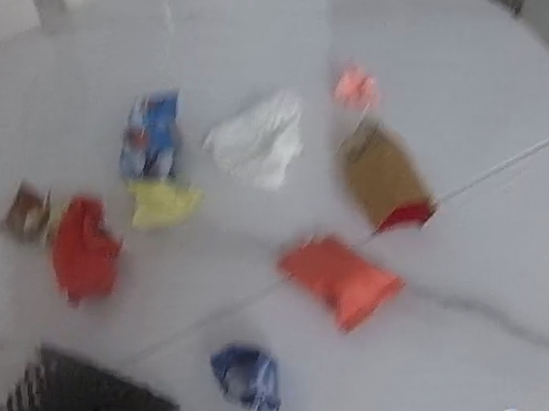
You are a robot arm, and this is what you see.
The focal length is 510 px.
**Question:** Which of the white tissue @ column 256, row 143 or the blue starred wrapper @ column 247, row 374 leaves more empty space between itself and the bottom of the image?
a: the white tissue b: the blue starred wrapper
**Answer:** a

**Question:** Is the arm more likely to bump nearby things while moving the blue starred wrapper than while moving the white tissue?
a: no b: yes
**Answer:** a

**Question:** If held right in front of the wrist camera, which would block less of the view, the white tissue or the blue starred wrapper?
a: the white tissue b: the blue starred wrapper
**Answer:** b

